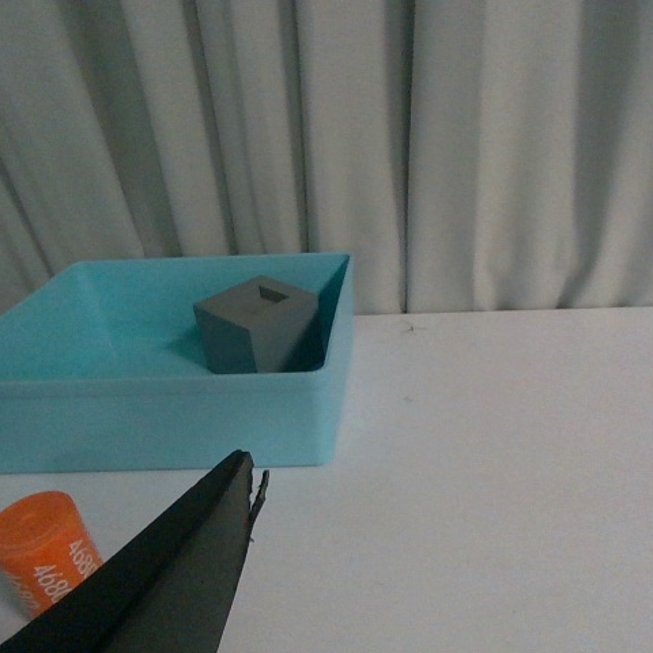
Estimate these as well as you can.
How far apart sideways are the gripper tips and the orange cylinder at (38,540), and in what direction? (in millimeters) A rough figure will do.
Answer: left 219
Distance of the square-recess cube at (259,325) from the lens? (in millimeters) A rough figure will do. Number only.
Answer: 505
Would you say the square-recess cube at (259,325) is left or right of the gripper?
Answer: left
